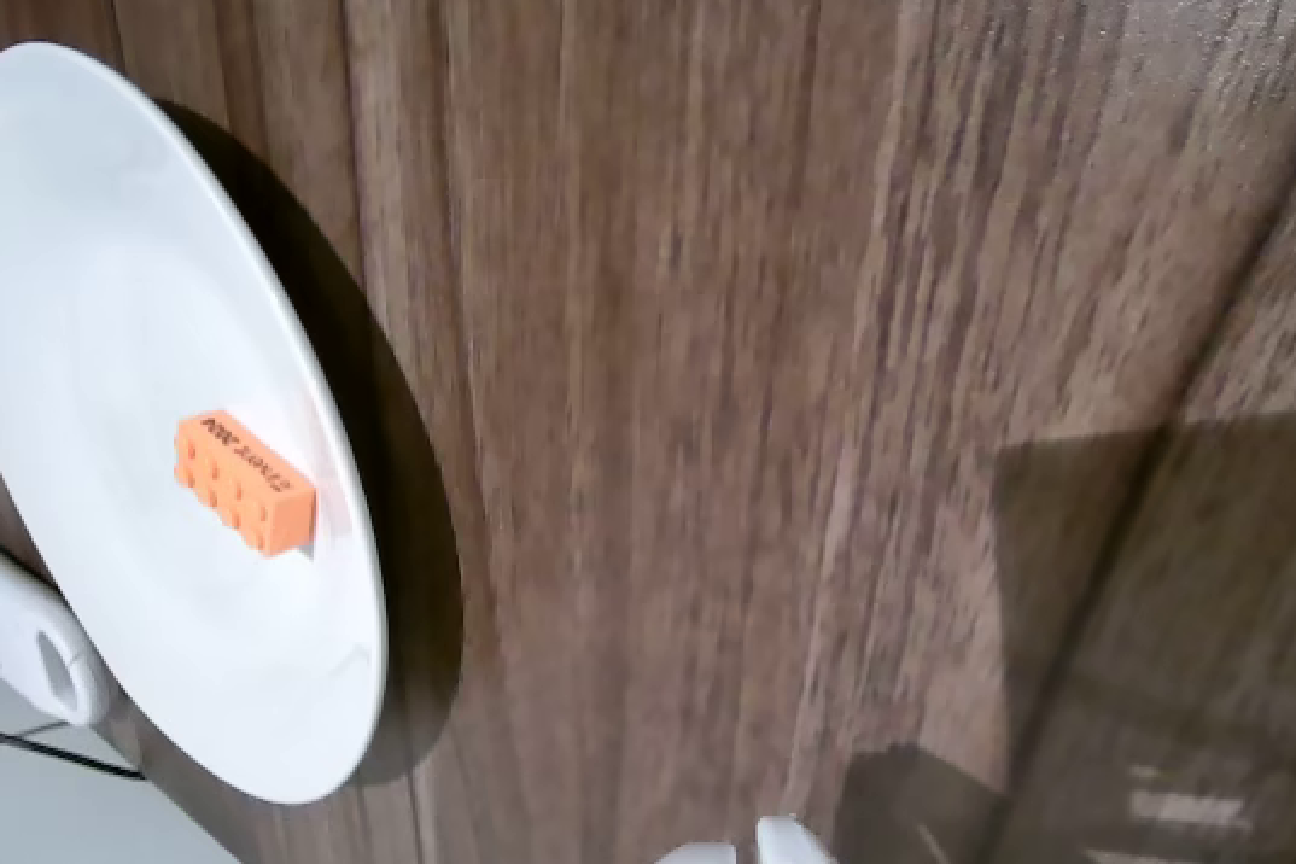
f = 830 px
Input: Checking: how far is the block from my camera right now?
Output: Close to 0.193 m.
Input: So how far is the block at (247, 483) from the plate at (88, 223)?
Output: About 0.086 m.
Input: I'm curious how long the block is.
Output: I'd guess 0.042 m.
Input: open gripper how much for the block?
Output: Around 0.020 m across.
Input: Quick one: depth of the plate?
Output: 0.213 m or so.
